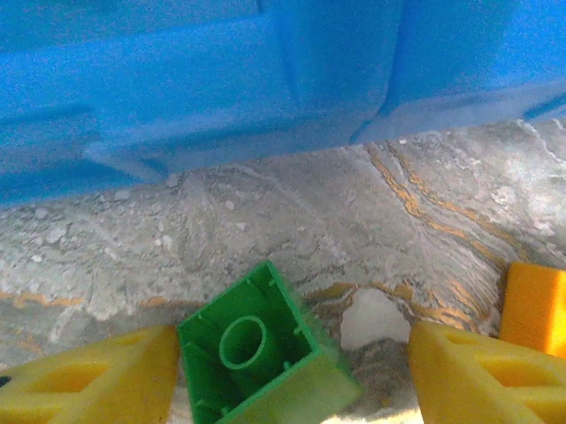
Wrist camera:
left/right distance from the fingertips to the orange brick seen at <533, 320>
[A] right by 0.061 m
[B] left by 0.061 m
[A] right by 0.061 m
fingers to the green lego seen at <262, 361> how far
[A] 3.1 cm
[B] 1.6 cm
[B] 1.6 cm
